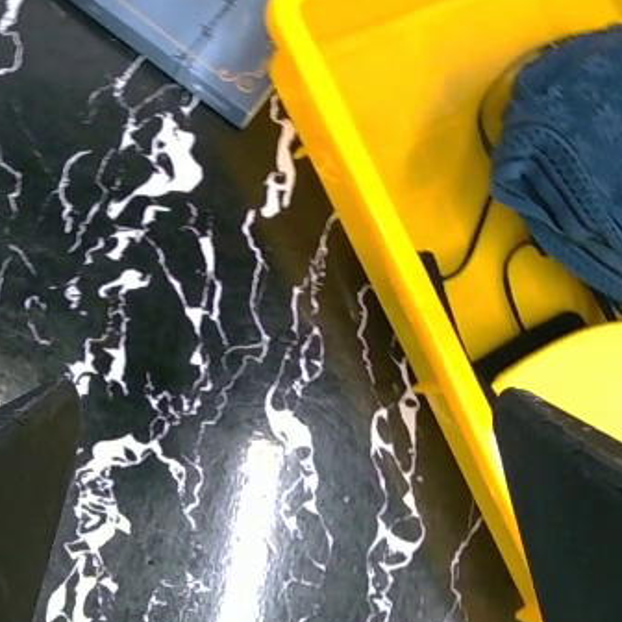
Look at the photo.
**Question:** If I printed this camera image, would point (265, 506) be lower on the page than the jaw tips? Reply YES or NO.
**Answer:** YES.

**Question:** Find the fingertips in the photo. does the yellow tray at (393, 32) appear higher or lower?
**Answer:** Higher.

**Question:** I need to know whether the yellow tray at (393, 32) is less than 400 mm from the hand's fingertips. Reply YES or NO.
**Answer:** YES.

